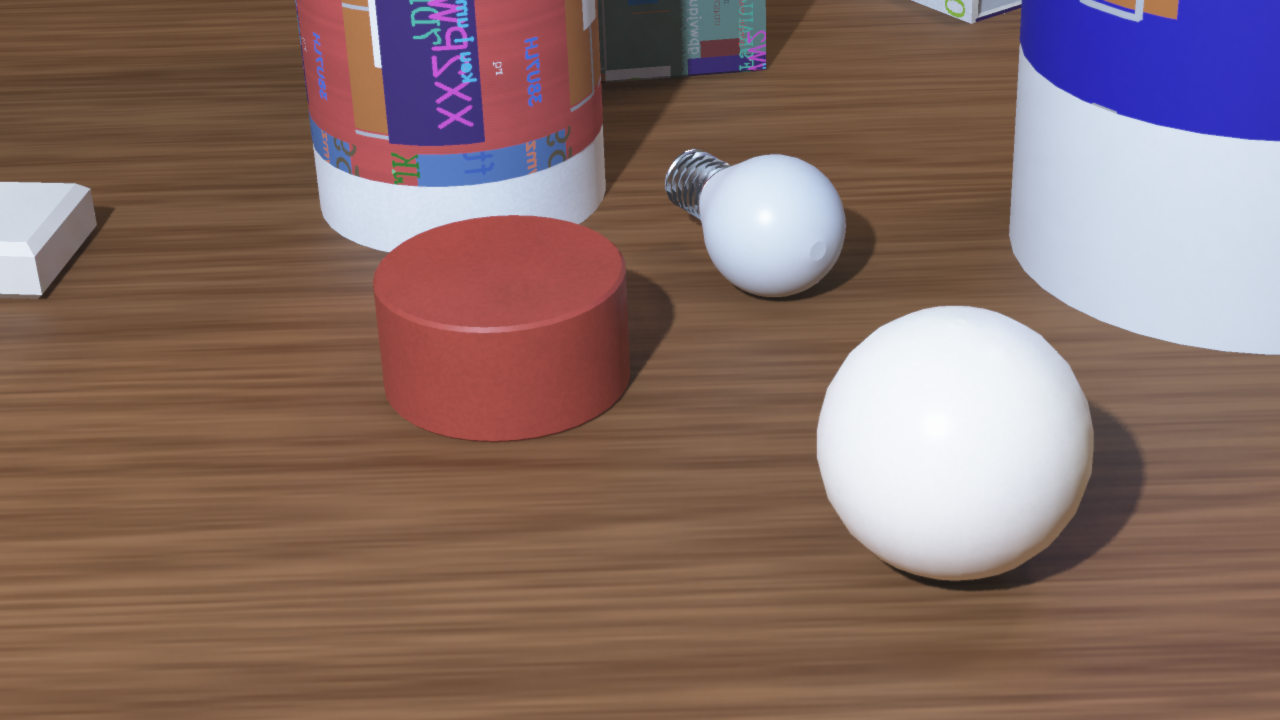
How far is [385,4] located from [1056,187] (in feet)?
0.413

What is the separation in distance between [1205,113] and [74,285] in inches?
8.31

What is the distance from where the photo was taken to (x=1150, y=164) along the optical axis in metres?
0.362

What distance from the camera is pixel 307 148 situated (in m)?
0.461

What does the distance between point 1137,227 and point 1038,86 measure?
32 millimetres

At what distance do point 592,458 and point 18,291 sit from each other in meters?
0.125

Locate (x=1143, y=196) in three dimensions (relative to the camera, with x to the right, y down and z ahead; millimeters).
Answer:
(86, -28, 365)

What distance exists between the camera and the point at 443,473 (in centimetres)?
34.5

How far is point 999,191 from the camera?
430mm

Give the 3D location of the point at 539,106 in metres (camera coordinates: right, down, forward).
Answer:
(-0.019, -0.048, 0.405)

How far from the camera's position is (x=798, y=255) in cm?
38.0

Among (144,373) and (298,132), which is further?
(298,132)

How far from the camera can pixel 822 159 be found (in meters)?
0.447

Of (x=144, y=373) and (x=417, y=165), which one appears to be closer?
(x=144, y=373)

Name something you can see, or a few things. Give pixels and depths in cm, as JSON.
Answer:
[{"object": "cylinder", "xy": [503, 327], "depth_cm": 34.3}, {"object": "ball", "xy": [955, 443], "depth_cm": 29.1}]

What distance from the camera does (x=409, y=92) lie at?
1.302ft

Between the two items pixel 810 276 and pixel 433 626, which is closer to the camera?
pixel 433 626

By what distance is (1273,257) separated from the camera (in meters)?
0.360
